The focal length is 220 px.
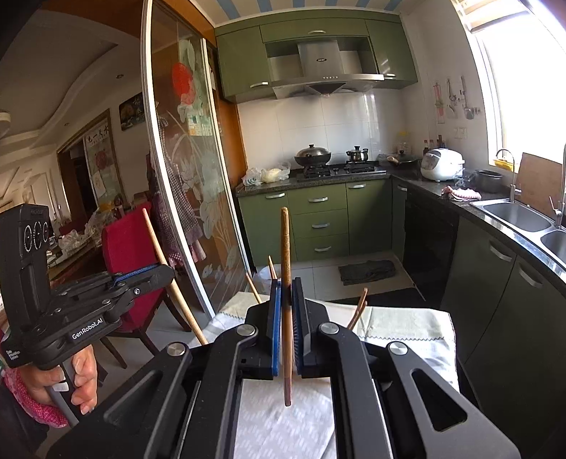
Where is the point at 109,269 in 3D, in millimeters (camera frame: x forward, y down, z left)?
(762, 176, 778)

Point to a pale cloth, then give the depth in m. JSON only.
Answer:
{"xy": [410, 323], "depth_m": 0.411}

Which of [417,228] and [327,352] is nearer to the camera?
[327,352]

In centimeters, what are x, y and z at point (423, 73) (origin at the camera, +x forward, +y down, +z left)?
(128.9, -138.4, -123.9)

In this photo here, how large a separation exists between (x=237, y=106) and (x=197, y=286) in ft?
5.94

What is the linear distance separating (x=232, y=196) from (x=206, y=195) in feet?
1.47

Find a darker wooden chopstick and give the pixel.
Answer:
[285, 248]

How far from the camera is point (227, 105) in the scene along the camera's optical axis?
1.76 meters

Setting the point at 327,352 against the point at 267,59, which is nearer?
the point at 327,352

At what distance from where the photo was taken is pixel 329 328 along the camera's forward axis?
8.0 centimetres

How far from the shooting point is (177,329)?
4.724 ft

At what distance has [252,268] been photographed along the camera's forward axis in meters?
2.00

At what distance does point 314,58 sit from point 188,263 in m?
1.86

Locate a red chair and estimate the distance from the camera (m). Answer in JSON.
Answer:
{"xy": [129, 255], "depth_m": 0.908}

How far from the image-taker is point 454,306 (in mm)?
846

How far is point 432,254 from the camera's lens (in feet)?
3.60

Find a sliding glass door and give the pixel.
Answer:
(183, 176)

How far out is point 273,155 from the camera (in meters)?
2.13

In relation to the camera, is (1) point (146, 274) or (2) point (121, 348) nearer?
(1) point (146, 274)

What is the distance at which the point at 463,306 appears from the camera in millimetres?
767

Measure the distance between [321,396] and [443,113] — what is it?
2.02 metres
